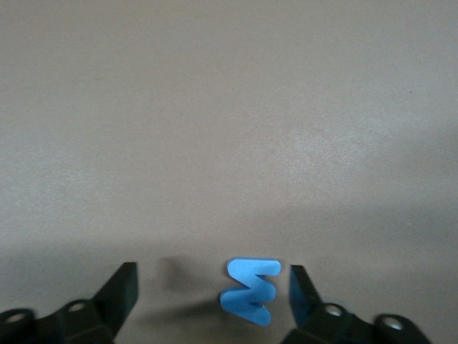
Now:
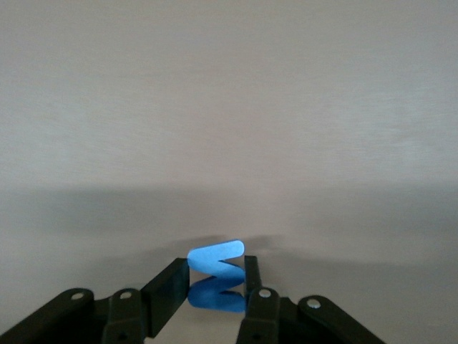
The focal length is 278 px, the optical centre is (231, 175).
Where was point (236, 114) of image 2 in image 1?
[118, 119]
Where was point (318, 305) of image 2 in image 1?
on the gripper
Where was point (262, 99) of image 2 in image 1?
[143, 103]
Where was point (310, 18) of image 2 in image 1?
[184, 24]
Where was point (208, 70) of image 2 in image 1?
[85, 78]
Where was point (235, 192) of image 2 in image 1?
[122, 200]
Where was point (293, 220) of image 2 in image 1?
[187, 223]
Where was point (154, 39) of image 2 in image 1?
[24, 51]
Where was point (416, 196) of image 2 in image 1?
[307, 182]
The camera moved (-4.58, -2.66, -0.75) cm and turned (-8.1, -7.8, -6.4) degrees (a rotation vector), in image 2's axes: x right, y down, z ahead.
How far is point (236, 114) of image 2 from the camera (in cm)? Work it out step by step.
In image 1: (118, 119)
Lens distortion: small
With the camera's turn undone = (118, 119) rotated by (8.1, 7.8, 6.4) degrees = (165, 70)
Shift in x = 165 − 236 = -71 px
Pixels from centre = 165 − 231 = -66 px
Depth = (focal length × move right − pixels from centre × move ahead) ÷ shift = (278 × (-4.58) − (-66) × (-0.75)) ÷ (-71) = (-1273.24 − 49.5) ÷ (-71) = -1322.74 ÷ (-71) = 18.6 cm
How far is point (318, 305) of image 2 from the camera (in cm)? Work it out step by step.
In image 1: it moves with the camera, so can't triangulate
Depth ≈ 10.7 cm
